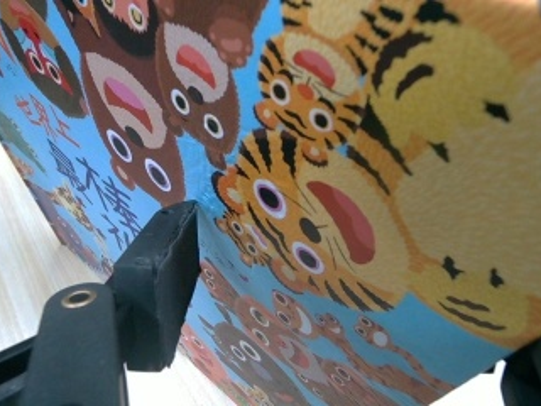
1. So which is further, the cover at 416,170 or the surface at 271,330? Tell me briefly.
The farther one is the surface at 271,330.
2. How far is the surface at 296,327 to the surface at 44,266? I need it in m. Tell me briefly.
roughly 0.293 m
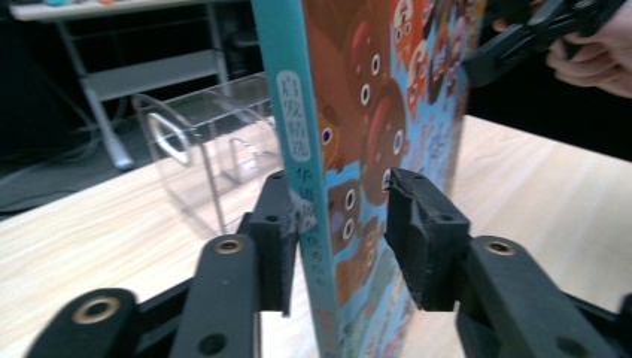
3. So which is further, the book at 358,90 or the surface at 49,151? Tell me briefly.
The farther one is the surface at 49,151.
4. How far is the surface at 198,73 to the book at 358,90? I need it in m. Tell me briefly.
roughly 2.188 m
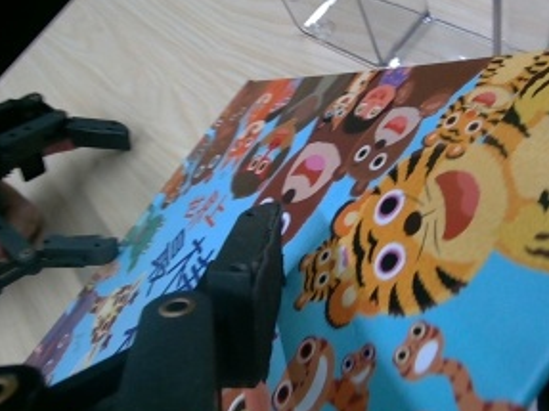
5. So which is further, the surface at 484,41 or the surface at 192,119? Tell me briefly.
The farther one is the surface at 192,119.
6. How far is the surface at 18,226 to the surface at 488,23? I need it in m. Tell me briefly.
roughly 0.343 m
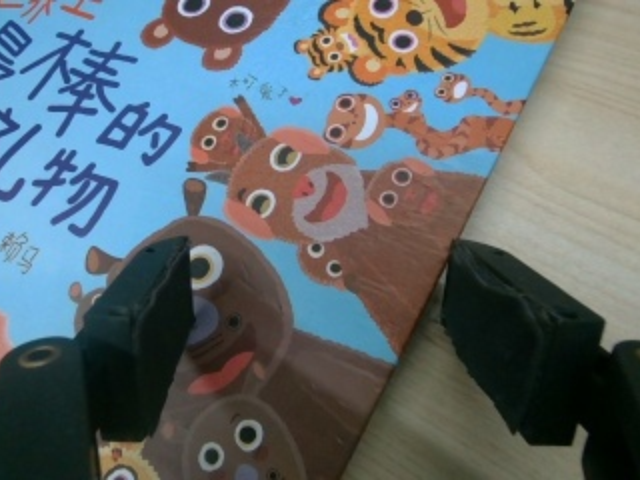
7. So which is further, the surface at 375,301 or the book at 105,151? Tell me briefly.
The farther one is the book at 105,151.
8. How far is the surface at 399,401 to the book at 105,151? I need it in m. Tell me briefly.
roughly 0.106 m
